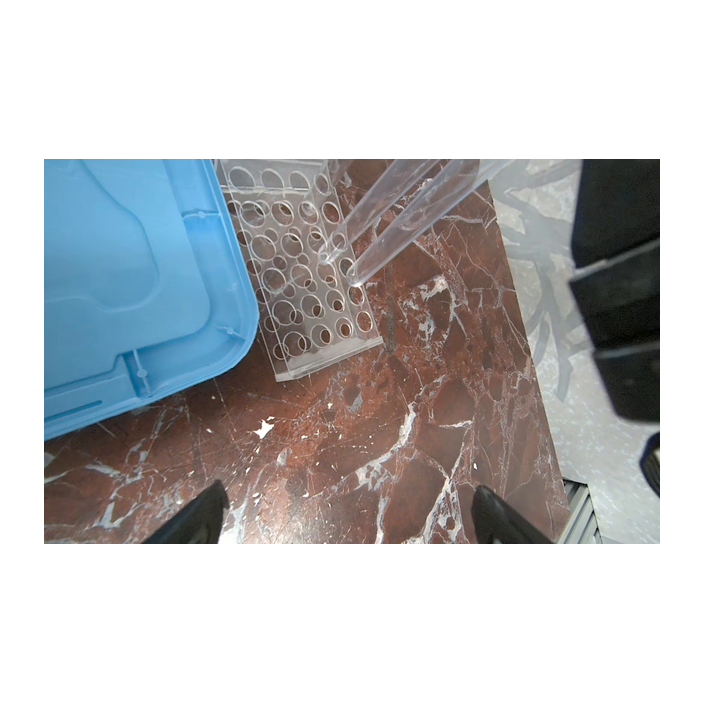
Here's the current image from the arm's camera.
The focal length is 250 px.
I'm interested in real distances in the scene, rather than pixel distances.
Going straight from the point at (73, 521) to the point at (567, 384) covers 23 in.
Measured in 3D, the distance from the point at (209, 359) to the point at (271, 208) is 4 in.
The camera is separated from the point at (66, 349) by 5 in.
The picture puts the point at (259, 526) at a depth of 6 in.
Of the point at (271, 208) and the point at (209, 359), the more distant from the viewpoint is the point at (271, 208).
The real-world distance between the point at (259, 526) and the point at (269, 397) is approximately 3 in.
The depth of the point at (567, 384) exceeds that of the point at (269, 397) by 10 in.
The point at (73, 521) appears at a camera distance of 5 in.
